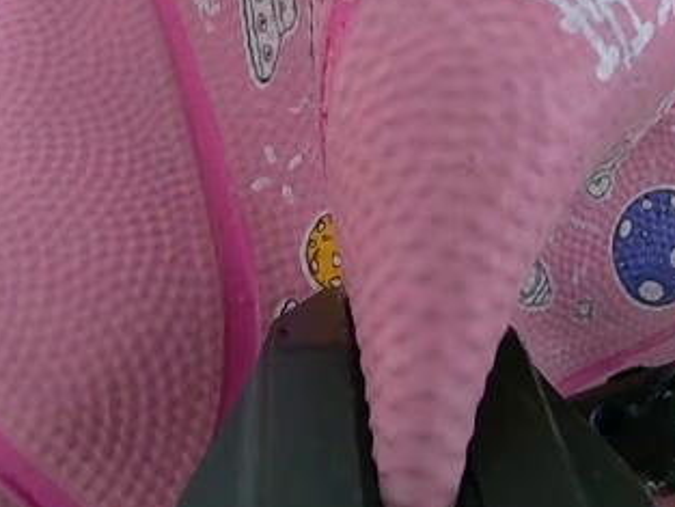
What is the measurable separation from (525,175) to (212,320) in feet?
0.17

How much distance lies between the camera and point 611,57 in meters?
0.07

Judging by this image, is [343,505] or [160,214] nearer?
[343,505]

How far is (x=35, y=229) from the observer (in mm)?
108

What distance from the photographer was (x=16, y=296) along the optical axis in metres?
0.10

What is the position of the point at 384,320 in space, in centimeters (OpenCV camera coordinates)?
(0.3, 0.5, 6.3)

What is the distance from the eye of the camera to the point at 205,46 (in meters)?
0.11

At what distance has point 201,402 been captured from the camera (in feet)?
0.33

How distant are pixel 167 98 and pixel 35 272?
30 mm

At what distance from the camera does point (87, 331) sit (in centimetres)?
10.2

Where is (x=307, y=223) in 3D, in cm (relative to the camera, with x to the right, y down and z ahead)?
(-0.4, -0.4, 10.8)

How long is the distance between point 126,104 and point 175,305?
3.0 cm

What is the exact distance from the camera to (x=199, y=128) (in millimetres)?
113

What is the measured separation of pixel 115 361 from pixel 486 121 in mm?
58

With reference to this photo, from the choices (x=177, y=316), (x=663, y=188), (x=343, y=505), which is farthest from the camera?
(x=663, y=188)

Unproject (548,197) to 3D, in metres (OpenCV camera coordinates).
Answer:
(0.016, -0.004, 0.066)

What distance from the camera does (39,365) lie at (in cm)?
10.1

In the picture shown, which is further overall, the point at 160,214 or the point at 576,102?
the point at 160,214

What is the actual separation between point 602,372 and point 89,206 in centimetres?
8.5

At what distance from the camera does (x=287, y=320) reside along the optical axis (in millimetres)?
81

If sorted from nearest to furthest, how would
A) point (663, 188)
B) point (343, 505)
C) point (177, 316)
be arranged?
point (343, 505)
point (177, 316)
point (663, 188)

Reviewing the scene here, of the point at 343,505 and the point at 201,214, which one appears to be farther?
the point at 201,214
